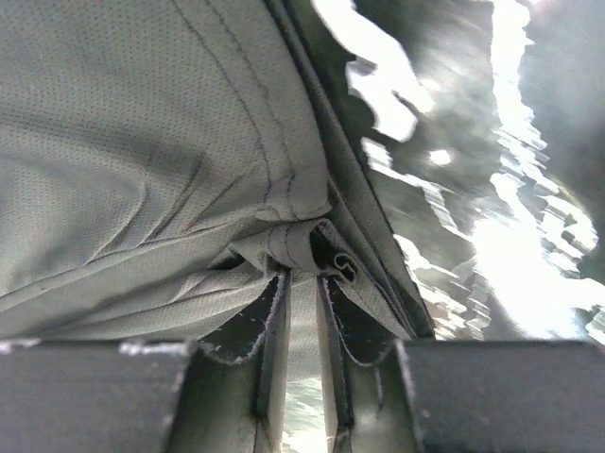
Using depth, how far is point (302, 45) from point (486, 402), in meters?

0.09 meters

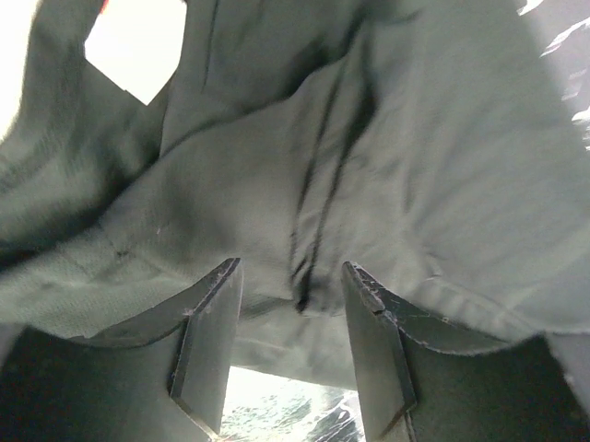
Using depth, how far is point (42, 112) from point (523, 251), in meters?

0.28 meters

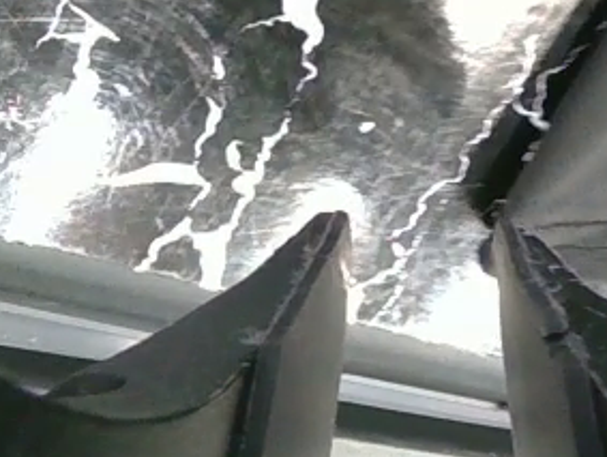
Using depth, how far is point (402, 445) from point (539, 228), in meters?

0.09 meters

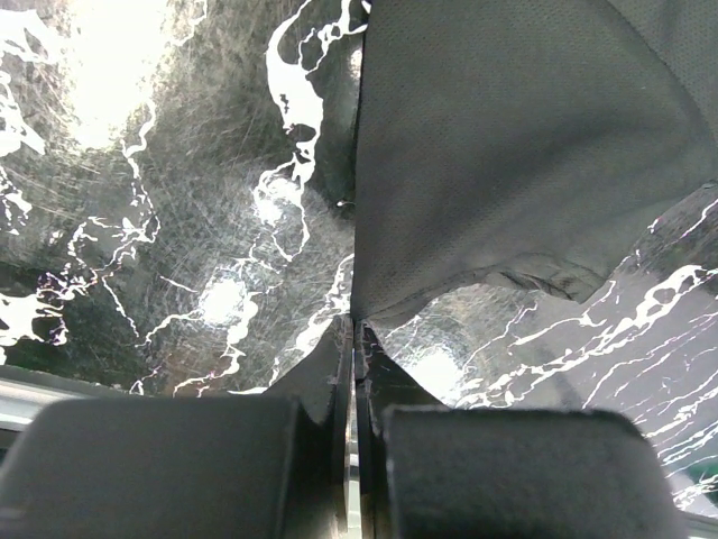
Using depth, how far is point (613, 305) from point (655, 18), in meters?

0.14 meters

